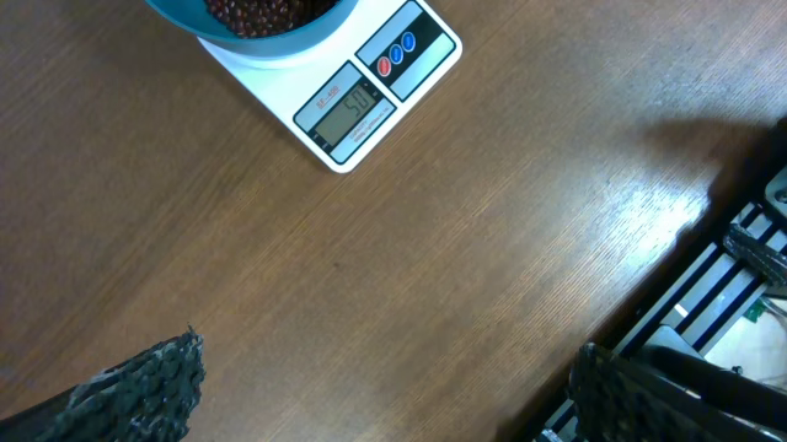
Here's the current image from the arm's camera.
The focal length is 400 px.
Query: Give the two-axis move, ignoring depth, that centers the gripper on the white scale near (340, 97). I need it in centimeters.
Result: left: 4.4 cm and up: 2.0 cm
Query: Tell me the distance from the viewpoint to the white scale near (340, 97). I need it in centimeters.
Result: 32.5 cm
